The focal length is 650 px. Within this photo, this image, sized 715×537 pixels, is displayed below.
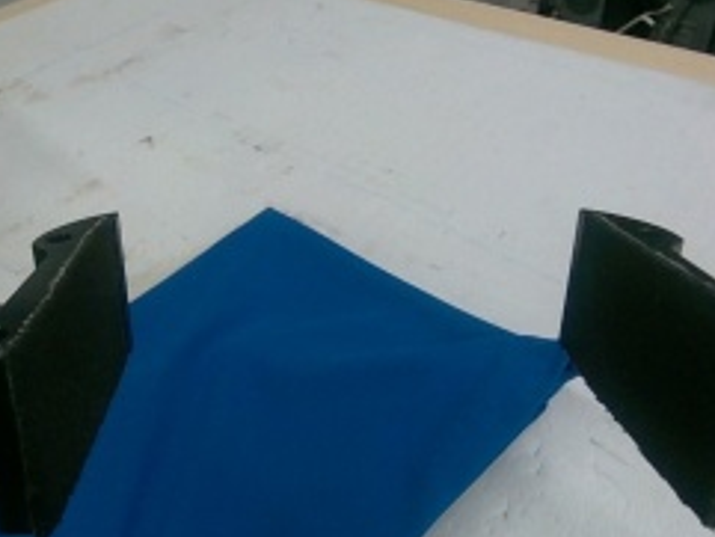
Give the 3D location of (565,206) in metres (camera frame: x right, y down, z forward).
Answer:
(0.101, -0.031, 0.332)

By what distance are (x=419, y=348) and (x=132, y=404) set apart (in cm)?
11.7

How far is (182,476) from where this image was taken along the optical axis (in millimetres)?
228

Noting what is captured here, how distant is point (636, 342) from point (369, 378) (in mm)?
166

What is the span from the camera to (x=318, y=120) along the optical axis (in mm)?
404

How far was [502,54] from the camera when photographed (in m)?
0.453

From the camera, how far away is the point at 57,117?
0.429m

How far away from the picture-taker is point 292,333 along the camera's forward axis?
10.78 inches

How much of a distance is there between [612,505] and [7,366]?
0.681 ft

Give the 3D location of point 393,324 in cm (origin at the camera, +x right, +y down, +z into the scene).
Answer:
(1.4, 2.3, 27.1)

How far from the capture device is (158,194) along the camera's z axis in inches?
13.99

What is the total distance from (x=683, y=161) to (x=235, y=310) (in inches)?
9.64

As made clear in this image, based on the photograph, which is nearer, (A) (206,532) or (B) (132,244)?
(A) (206,532)

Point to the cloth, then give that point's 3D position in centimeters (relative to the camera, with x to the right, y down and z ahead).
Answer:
(247, 493), at (-3.8, 7.8, 22.2)

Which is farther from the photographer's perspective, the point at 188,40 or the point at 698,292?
the point at 188,40

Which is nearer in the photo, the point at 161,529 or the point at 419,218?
the point at 161,529

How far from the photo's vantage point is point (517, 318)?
280mm

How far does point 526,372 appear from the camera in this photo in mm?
242
